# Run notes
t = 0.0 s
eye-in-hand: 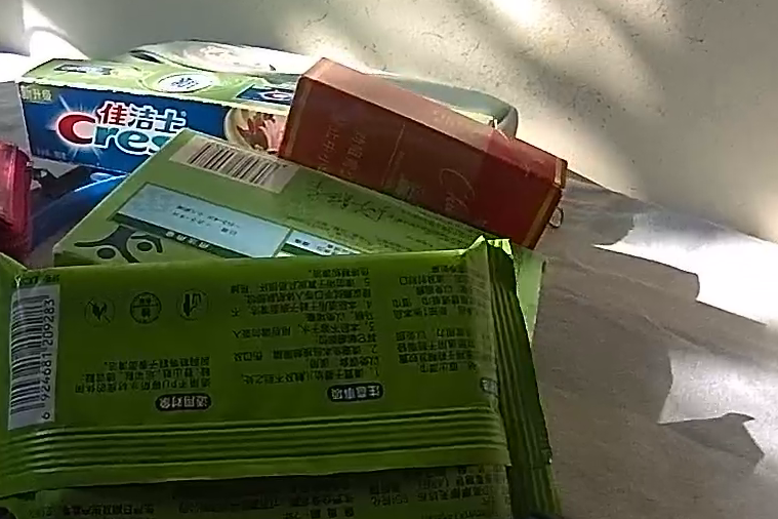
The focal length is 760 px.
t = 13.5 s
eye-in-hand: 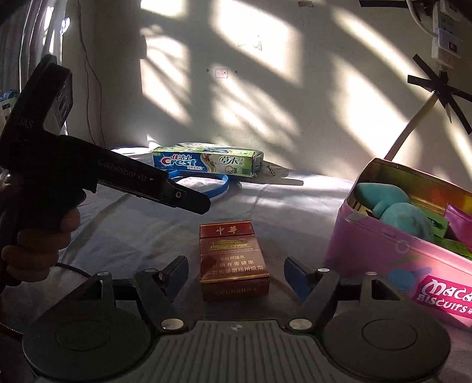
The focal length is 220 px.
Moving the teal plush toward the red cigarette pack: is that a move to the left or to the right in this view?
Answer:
Left.
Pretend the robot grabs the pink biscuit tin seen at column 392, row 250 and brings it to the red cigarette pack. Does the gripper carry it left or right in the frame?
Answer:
Left.
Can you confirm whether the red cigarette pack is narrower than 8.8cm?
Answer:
Yep.
